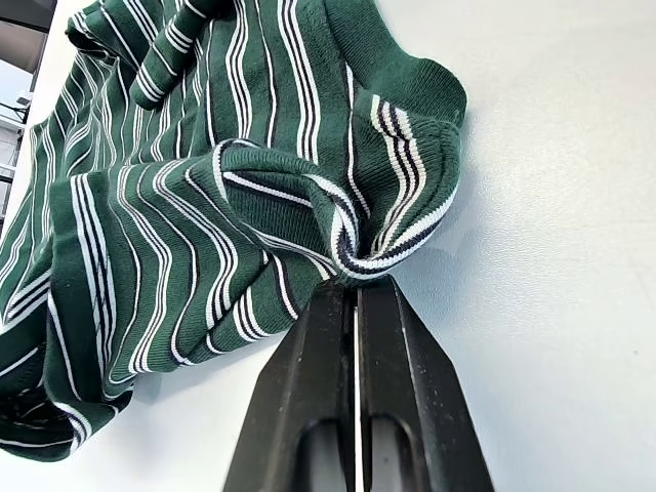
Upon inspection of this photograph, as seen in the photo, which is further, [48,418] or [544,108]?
[48,418]

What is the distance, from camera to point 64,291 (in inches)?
6.76

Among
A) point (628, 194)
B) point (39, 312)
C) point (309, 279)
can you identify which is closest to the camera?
point (628, 194)

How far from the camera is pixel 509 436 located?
89mm

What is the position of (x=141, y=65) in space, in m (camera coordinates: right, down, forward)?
(-0.144, -0.143, 0.223)

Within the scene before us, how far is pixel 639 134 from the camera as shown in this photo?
8.3 cm

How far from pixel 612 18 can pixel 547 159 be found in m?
0.05

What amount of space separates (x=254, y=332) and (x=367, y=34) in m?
0.13

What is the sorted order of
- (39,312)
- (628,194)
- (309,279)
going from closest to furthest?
(628,194) < (309,279) < (39,312)

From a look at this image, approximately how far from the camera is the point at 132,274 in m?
0.18

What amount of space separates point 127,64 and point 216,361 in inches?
10.02

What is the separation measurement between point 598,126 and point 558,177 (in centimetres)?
1.7

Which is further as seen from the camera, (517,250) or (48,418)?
(48,418)

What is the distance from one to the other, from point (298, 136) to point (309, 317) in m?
0.09

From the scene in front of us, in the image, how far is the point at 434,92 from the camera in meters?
0.10

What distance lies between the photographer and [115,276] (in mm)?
184

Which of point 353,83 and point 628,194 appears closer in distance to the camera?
point 628,194

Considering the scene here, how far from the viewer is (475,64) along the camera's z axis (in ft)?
0.35

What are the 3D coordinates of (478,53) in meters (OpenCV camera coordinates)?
(0.047, -0.072, 0.107)

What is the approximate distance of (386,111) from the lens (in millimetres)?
104

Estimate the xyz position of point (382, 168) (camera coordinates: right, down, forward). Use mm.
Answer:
(13, -31, 102)

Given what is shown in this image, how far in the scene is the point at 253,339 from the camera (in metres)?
0.14

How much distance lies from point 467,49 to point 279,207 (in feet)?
0.28
